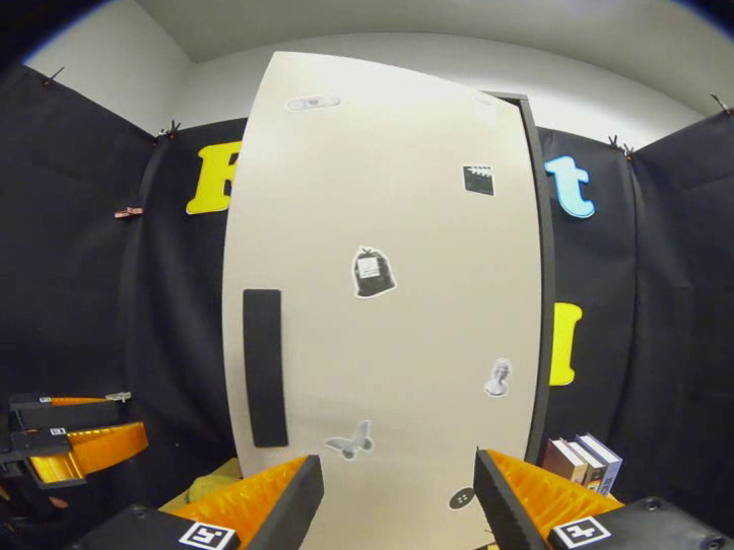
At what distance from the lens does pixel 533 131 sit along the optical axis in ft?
1.252

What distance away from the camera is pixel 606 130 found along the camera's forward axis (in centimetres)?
97.2

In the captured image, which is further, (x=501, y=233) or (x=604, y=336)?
(x=604, y=336)

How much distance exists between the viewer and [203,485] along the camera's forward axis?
1.616 ft

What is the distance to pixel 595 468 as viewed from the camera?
14.70 inches

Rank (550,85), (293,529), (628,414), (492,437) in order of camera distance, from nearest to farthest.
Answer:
1. (293,529)
2. (492,437)
3. (628,414)
4. (550,85)

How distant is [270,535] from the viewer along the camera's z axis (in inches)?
2.57

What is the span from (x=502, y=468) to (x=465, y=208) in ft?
0.984

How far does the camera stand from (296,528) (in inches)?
3.32

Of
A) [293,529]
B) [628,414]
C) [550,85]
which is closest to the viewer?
[293,529]

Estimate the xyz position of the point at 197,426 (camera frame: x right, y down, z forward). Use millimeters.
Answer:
(-546, 515, 812)

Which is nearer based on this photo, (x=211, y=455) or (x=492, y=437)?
(x=492, y=437)

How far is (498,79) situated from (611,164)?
61.5 cm

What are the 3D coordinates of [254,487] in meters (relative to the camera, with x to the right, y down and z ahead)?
(-0.047, 0.092, 0.096)

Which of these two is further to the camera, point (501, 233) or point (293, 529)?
point (501, 233)

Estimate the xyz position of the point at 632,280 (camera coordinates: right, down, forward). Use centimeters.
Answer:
(91.1, -1.1, 84.7)

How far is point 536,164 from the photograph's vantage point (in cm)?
37.5

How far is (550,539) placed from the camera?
0.049 m

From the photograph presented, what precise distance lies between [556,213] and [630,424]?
2.840 ft

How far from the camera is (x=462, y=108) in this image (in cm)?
36.2

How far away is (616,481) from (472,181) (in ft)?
4.078

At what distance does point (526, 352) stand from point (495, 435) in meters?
0.120

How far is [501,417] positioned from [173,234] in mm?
1025
